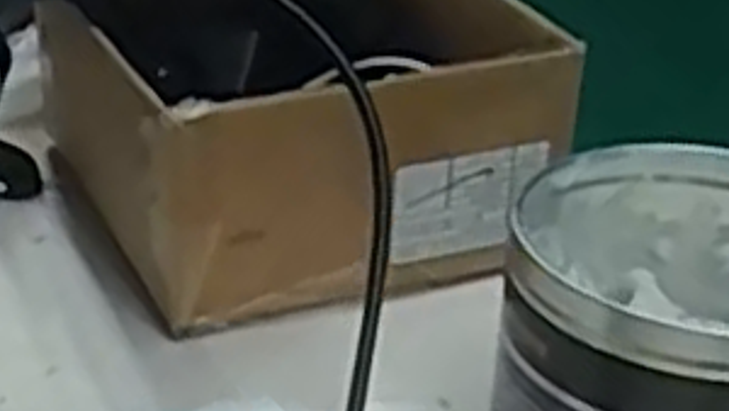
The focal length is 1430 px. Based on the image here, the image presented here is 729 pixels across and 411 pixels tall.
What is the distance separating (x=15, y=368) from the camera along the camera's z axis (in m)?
0.567

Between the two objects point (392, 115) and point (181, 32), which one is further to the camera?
point (181, 32)

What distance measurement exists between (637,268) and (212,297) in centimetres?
16.9

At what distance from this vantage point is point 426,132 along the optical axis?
579mm

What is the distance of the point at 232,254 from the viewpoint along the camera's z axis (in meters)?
0.576

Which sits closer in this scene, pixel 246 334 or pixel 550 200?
pixel 550 200

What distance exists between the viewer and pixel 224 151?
549 millimetres

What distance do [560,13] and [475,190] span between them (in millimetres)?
1153

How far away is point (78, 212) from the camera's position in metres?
0.682

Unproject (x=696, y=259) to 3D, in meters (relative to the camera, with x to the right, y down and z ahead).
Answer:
(0.127, 0.021, 0.555)

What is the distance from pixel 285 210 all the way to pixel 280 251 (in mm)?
19

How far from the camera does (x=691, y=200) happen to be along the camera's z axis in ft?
1.809

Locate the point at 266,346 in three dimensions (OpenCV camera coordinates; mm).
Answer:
(-41, 58, 592)

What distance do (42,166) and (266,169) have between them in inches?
7.24

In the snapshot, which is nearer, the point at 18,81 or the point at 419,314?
the point at 419,314

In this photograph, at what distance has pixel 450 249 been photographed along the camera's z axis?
0.623m

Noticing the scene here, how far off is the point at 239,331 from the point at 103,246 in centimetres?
10.4

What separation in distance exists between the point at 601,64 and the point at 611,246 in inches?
48.09

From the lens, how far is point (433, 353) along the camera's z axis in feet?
1.869

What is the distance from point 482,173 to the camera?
0.608 m

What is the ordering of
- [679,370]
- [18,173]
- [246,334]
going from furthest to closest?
[18,173]
[246,334]
[679,370]

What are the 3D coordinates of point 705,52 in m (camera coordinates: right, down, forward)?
(0.399, -0.179, 1.705)

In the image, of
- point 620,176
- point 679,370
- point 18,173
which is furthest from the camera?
point 18,173
